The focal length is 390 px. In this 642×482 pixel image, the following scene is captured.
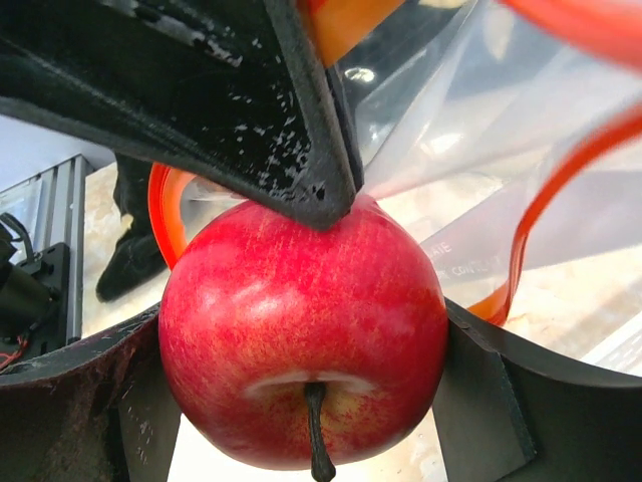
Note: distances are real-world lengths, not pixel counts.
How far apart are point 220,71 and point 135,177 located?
36.7cm

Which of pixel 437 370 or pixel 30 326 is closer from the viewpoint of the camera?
pixel 437 370

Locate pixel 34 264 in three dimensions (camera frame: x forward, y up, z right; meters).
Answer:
(0.461, -0.024, -0.339)

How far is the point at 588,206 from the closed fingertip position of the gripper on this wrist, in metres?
0.292

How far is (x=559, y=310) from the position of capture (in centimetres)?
28.1

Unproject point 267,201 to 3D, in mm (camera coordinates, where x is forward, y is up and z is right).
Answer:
(77, 8, -10)

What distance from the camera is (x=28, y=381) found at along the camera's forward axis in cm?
6.4

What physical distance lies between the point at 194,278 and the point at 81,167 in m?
0.640

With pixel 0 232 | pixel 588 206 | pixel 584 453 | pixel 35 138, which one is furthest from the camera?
pixel 35 138

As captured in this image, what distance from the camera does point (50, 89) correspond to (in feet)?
0.205

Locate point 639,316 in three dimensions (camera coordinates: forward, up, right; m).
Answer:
(0.187, -0.035, 0.153)

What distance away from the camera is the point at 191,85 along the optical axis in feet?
0.207

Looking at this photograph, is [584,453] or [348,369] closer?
[584,453]

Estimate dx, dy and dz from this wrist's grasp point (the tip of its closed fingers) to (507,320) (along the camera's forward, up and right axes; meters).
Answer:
(0.136, -0.036, 0.140)

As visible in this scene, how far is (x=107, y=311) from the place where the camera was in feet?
1.325

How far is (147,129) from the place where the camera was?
0.068 m

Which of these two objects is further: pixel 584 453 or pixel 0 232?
pixel 0 232

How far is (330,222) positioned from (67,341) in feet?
1.361

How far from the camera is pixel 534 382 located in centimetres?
7.2

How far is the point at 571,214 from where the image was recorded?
325 mm

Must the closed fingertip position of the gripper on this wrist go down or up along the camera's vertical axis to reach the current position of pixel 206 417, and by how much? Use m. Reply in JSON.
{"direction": "down", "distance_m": 0.020}

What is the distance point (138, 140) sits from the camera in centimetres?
6.7

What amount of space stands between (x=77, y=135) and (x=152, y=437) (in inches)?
3.11

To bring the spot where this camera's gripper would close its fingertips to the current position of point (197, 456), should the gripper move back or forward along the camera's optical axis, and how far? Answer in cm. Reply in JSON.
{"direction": "forward", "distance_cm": 14.0}

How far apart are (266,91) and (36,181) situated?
709 millimetres

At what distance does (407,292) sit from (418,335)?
0.010 metres

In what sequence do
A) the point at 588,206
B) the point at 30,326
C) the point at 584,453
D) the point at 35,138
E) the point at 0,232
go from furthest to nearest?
1. the point at 35,138
2. the point at 30,326
3. the point at 0,232
4. the point at 588,206
5. the point at 584,453
